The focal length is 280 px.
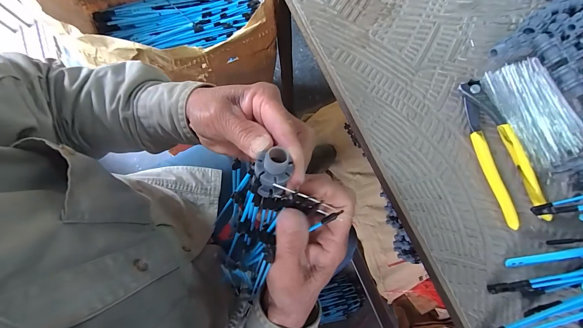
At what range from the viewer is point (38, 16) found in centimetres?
41.5

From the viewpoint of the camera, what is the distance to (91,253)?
0.619ft

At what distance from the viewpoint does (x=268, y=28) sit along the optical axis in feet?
1.611

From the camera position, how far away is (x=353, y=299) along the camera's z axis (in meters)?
0.873

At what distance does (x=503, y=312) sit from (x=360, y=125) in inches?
9.17

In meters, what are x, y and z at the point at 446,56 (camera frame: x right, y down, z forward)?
(0.190, -0.131, 0.340)

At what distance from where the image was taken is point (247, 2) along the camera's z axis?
58.9 cm

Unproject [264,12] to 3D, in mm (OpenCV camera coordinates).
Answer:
(-44, -251, 459)

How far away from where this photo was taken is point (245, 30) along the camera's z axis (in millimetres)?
461

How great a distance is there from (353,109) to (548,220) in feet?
0.760

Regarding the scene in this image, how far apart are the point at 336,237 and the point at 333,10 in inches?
11.66

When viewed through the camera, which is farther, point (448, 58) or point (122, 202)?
point (448, 58)

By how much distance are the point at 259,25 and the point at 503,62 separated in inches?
13.91

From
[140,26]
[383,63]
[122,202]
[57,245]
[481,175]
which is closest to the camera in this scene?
[57,245]

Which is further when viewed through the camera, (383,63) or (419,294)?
(419,294)

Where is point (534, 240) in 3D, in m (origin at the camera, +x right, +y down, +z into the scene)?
(0.252, 0.079, 0.288)

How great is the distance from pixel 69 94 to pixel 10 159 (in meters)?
0.102

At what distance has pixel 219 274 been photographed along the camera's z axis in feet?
1.314

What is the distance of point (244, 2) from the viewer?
1.927 feet

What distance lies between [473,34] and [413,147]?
0.570 feet

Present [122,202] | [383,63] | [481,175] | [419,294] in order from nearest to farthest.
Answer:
[122,202], [481,175], [383,63], [419,294]

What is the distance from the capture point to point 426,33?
1.145 ft
